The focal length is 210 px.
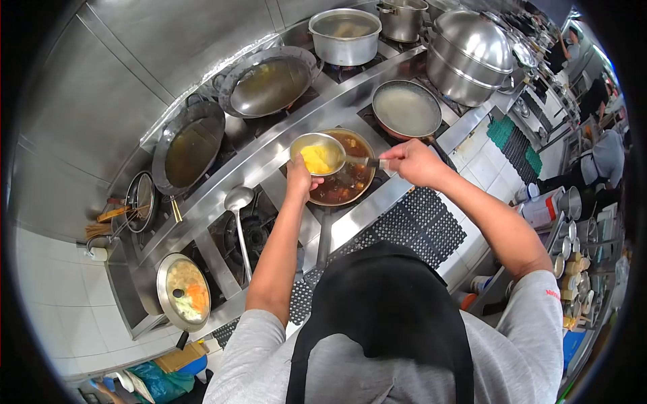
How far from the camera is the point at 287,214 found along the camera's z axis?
44.6 cm

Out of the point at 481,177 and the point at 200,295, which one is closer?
the point at 200,295

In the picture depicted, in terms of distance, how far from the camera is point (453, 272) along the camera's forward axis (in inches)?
49.25

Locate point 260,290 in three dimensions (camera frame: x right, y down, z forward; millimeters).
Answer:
(-119, 180, 360)

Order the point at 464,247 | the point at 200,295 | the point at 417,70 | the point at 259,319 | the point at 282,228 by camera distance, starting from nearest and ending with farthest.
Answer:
the point at 259,319 < the point at 282,228 < the point at 200,295 < the point at 417,70 < the point at 464,247

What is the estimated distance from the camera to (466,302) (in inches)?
36.27

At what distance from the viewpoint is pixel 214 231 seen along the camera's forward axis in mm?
760

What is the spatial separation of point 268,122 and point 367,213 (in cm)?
49.9

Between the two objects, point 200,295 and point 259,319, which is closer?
point 259,319

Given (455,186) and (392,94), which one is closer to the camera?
(455,186)

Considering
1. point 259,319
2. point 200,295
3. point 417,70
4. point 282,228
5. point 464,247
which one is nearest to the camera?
point 259,319

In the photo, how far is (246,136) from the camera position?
75.9cm

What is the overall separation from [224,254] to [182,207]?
0.859 ft

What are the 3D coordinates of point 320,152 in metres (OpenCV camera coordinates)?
(-0.006, -0.136, 0.617)

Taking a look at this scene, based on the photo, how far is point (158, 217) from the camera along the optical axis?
0.680 metres

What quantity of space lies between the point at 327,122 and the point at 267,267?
0.648m

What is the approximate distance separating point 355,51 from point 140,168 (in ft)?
3.669

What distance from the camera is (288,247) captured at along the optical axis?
0.424 metres

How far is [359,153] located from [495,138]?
179.6 centimetres

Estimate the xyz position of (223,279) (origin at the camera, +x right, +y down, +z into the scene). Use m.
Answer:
(-0.391, 0.326, 0.708)

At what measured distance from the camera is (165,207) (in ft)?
2.230

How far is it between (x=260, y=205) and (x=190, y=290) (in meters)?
0.474

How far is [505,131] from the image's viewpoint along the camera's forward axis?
1417 mm
